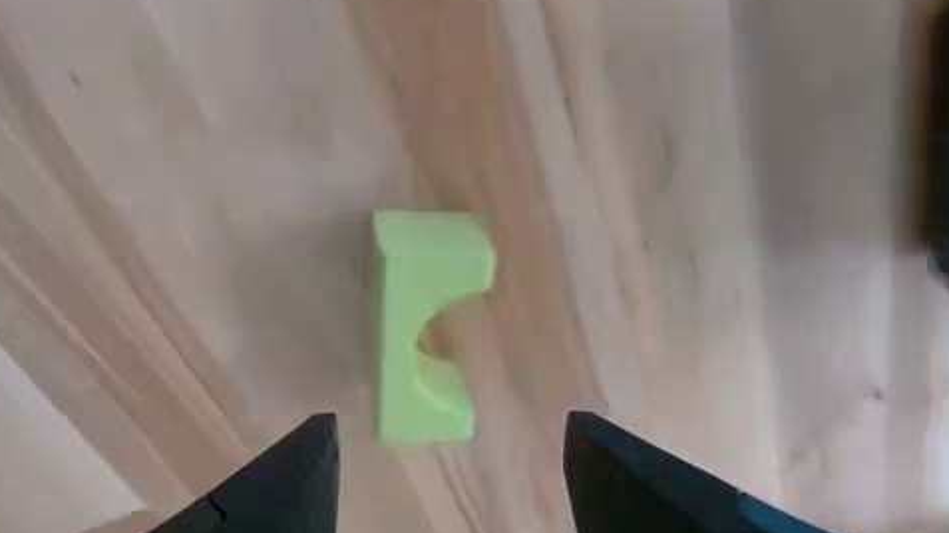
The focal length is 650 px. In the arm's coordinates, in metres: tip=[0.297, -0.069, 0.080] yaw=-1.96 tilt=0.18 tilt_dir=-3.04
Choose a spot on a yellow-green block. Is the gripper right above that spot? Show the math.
Yellow-green block: pixel (436, 257)
Spot straight below the gripper: (420, 287)
Offset right in the picture ≈ 0.003 m
Offset up in the picture ≈ 0.008 m
Picture right, in the arm's axes = (cos(yaw), sin(yaw)) = (cos(-1.96), sin(-1.96)) = (-0.379, -0.925)
Picture up, in the arm's axes = (-sin(yaw), cos(yaw)) = (0.925, -0.379)
Move = offset right * picture right + offset up * picture up = 0.003 * (-0.379, -0.925) + 0.008 * (0.925, -0.379) = (0.006, -0.006) m
Target = tip + move = (0.297, -0.069) + (0.006, -0.006) = (0.303, -0.075) m
Distance to move = sqrt(0.006^2 + (-0.006)^2) = 0.008 m
Lined up (within 0.02 m)? 0.008 < 0.02, so yes
